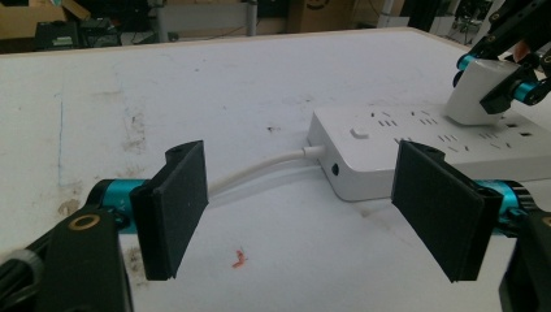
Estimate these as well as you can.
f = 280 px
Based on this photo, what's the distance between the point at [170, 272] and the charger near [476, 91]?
26.3cm.

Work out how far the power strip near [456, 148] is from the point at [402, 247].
9.8cm.

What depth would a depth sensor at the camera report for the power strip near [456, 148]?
22.1cm.

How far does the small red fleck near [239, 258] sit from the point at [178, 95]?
20.8cm.

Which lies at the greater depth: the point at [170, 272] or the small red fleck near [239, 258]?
The small red fleck near [239, 258].

